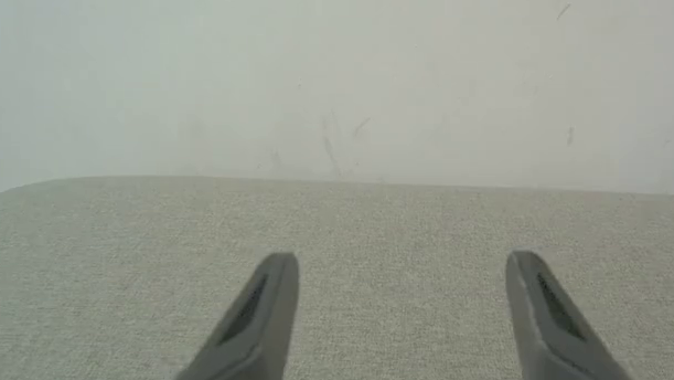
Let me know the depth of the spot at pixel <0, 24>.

610 millimeters

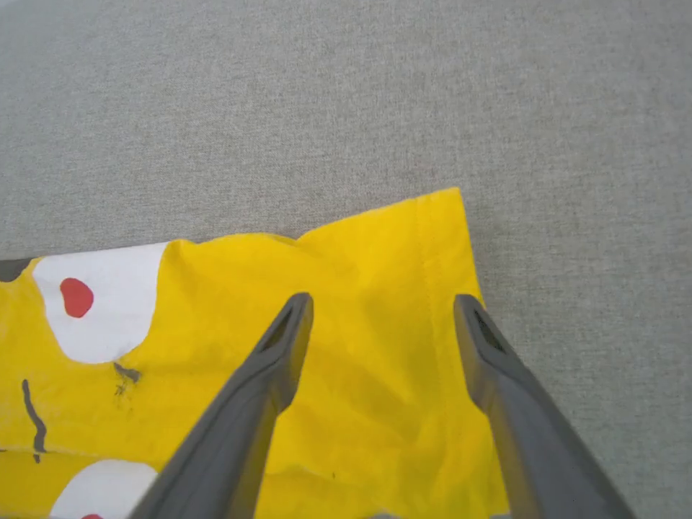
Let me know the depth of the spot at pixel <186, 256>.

171 millimeters

